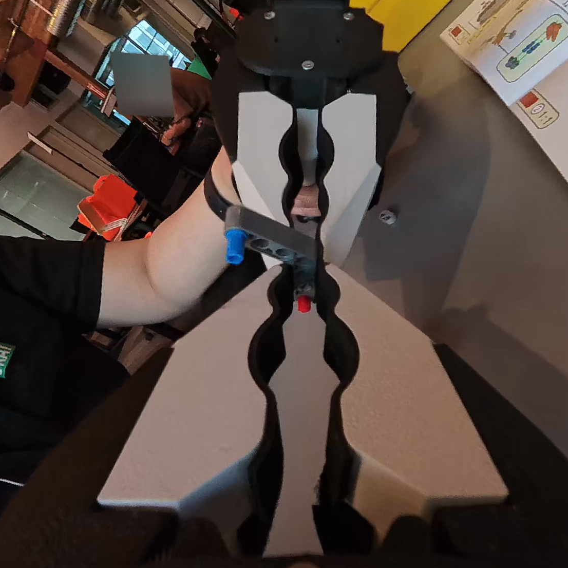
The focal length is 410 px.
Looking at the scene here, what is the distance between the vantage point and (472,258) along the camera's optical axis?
0.194m

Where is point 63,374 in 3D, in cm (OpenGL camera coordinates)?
(-20.9, -8.9, -41.0)

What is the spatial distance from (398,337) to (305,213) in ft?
0.613

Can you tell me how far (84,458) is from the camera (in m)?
0.072

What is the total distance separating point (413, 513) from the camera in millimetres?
61

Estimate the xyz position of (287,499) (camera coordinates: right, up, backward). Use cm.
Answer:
(0.3, -11.1, -20.7)

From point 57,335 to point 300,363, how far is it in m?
0.291

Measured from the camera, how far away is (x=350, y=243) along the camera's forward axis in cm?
17.0

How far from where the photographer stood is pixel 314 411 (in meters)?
0.228

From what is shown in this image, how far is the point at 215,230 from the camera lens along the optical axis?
40.1 cm

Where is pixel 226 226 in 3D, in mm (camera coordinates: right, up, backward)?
(-15, 15, -118)

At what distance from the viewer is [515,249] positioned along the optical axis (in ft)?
0.576

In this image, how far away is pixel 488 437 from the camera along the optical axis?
70 millimetres

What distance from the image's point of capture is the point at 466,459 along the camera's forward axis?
0.067 m
